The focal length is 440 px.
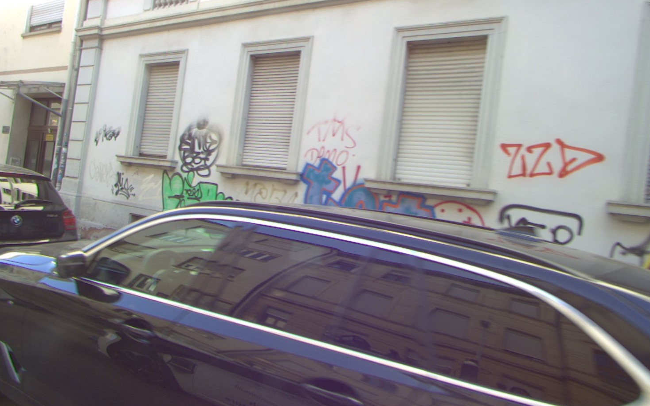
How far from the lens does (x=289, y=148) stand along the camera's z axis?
6.84 meters

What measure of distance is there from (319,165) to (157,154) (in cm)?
383

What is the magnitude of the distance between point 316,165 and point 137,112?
4.45 meters

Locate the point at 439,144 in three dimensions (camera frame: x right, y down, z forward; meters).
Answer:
(1.49, -0.74, 5.71)

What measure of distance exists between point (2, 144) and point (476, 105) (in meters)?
12.1

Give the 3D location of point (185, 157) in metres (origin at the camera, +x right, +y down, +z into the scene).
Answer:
(-2.50, -0.79, 7.82)

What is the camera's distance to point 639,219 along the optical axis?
439cm

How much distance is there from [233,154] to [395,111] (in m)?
2.88

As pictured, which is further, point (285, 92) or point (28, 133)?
point (28, 133)

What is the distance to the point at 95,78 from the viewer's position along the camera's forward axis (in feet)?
31.2

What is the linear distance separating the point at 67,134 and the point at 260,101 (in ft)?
17.6

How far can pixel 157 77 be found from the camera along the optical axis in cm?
868

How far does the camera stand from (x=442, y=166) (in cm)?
567

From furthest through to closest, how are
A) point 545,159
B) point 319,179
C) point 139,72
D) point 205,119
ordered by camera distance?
point 139,72
point 205,119
point 319,179
point 545,159

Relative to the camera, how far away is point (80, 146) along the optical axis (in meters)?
9.48

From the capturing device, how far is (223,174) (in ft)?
23.8

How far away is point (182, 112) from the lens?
8.06 meters

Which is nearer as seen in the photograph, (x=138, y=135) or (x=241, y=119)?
(x=241, y=119)

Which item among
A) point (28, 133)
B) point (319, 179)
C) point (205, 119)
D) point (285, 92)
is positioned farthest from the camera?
point (28, 133)

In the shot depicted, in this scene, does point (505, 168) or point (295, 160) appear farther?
point (295, 160)

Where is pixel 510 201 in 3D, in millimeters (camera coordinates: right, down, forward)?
(2156, -20, 5101)

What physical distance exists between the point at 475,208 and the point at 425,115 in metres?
1.35

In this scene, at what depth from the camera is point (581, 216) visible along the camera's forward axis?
4.70 metres
